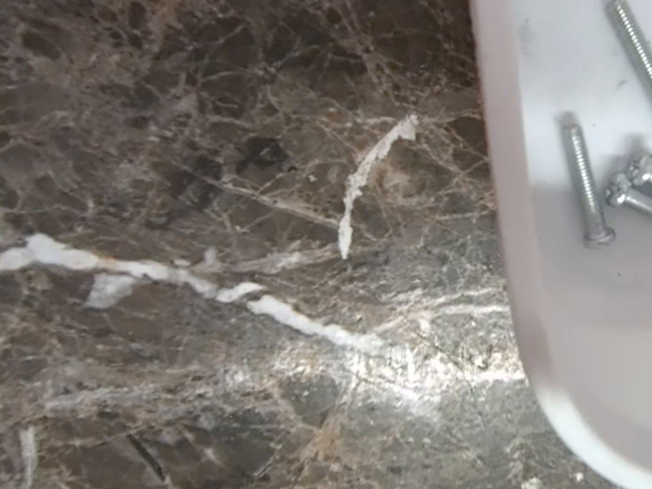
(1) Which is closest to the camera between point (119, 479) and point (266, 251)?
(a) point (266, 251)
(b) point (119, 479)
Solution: (a)
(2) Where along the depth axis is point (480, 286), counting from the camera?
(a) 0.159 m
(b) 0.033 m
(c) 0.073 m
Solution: (a)
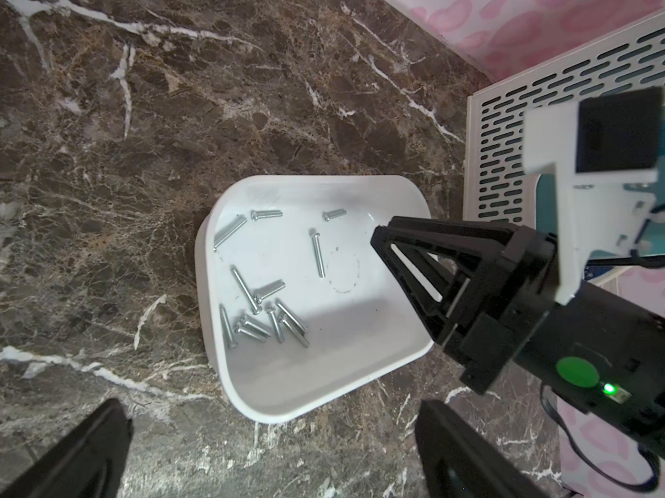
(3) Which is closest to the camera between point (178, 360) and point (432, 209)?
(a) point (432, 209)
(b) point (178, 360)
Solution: (b)
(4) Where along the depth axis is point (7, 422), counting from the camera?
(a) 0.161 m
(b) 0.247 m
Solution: (a)
